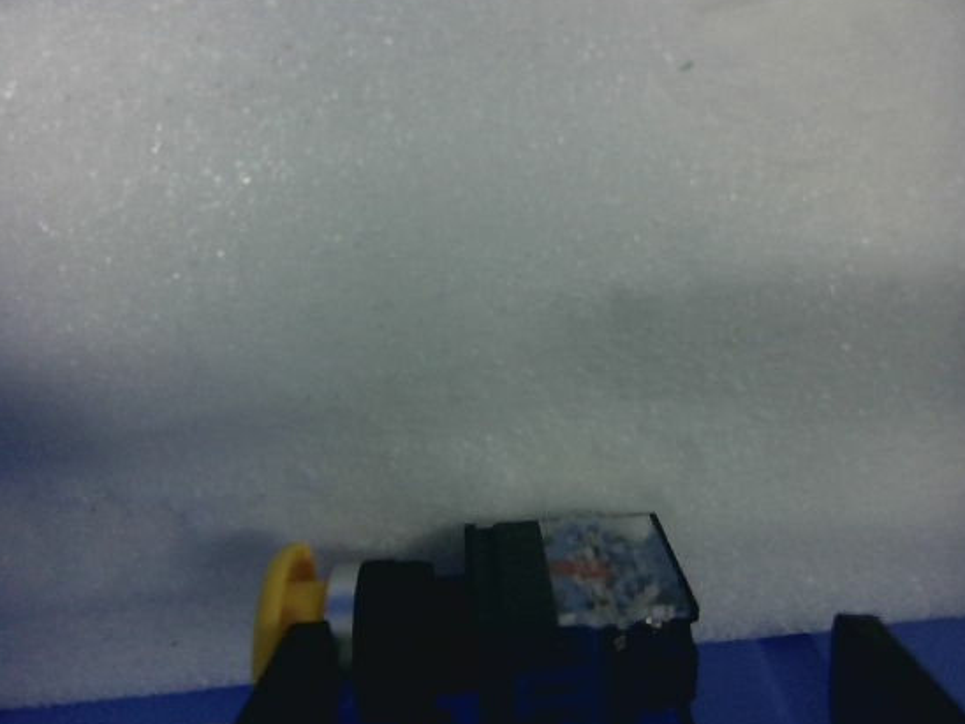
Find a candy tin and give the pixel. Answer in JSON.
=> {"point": null}
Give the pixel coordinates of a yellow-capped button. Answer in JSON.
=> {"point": [508, 633]}
